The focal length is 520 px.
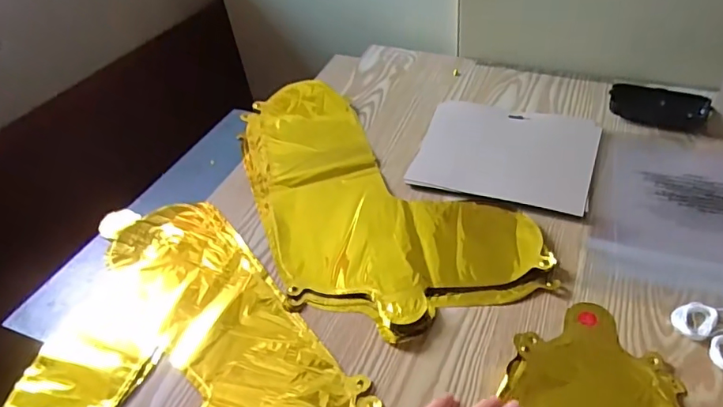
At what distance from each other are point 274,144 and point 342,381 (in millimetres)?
345

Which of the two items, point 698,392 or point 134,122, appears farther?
point 134,122

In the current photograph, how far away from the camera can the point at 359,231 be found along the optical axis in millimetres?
534

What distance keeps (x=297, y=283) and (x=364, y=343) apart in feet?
0.311

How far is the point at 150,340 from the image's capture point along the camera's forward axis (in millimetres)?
458

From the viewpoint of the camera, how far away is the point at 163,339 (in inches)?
18.10

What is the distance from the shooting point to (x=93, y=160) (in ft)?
3.259

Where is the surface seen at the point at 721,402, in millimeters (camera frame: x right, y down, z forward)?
(265, 147, 361)

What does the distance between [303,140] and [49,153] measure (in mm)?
542

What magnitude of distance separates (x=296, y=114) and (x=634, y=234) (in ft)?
1.433

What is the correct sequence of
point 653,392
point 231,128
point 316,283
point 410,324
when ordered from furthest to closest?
point 231,128
point 316,283
point 410,324
point 653,392

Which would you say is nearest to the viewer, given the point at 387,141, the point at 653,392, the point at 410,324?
the point at 653,392

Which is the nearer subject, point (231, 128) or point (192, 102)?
point (231, 128)

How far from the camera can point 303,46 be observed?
1045 millimetres

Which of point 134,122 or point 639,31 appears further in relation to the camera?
point 134,122

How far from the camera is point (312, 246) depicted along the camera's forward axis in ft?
1.725

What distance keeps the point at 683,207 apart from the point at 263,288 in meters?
0.429

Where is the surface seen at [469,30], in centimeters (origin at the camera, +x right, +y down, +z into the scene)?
(16.4, -26.1, 78.4)

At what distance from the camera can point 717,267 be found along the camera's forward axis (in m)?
0.453

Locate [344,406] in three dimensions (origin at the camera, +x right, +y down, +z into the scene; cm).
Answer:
(-1.3, 15.6, 39.1)

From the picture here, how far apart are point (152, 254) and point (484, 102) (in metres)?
0.462

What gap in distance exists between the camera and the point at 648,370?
383 millimetres

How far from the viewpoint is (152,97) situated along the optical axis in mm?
1062
